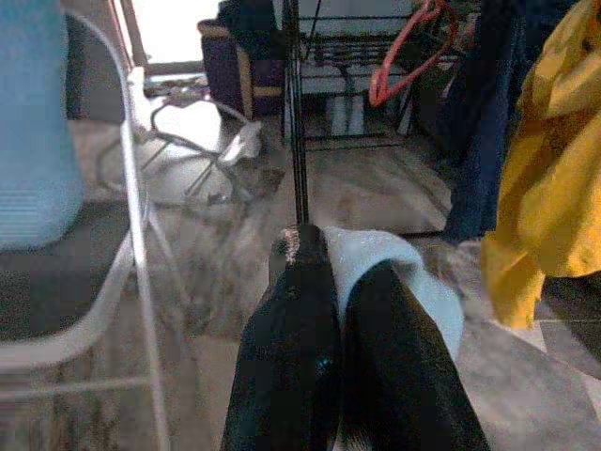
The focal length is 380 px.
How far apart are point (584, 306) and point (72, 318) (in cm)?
111.5

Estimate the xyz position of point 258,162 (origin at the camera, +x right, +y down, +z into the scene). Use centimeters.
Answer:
(-17.9, -24.1, 145.7)

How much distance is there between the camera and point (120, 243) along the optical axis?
582 millimetres

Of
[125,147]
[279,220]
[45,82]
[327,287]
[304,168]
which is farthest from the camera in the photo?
[279,220]

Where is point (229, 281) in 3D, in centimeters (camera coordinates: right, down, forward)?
(-19.6, 14.5, 98.6)

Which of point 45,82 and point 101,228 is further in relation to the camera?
point 101,228

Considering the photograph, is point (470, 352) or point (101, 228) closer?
point (101, 228)

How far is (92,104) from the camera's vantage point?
1.857 feet

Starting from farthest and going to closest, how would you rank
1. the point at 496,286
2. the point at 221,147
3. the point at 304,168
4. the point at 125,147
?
1. the point at 221,147
2. the point at 304,168
3. the point at 496,286
4. the point at 125,147

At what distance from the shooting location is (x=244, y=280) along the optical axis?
0.99 metres

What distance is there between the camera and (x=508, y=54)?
19.89 inches

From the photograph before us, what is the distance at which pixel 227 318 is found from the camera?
898 mm

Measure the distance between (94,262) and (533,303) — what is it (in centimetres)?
83.5

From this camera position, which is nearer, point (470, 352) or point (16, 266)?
point (16, 266)

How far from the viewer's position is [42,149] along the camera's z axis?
519 millimetres

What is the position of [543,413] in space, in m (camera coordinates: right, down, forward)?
(0.469, 0.372, 0.751)

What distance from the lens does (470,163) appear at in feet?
1.75

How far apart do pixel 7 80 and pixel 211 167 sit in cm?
91.9

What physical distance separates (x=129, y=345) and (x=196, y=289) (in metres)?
0.20

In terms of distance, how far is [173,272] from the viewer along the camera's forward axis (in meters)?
0.81

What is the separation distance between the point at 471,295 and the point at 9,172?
0.98 meters

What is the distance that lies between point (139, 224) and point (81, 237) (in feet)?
0.30

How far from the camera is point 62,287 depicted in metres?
0.50
